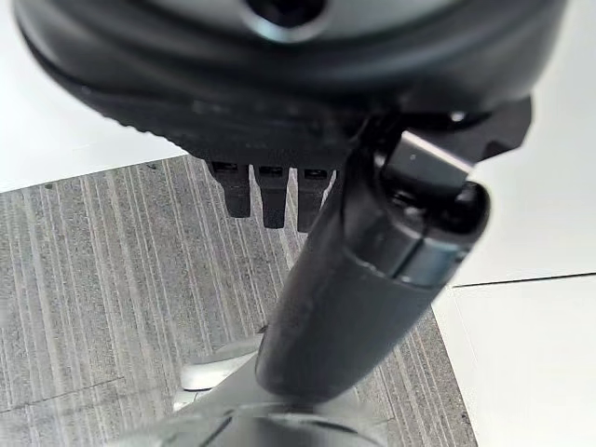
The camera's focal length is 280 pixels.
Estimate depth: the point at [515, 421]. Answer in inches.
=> Its depth is about 21.1in.
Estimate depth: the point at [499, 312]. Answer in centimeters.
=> Approximately 50.8cm.
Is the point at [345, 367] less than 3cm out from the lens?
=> No.
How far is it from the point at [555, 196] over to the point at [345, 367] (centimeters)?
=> 39.1cm
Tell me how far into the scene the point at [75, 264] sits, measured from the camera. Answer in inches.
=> I'd say 23.1in.
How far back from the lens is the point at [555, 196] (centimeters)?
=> Depth: 33.2cm.
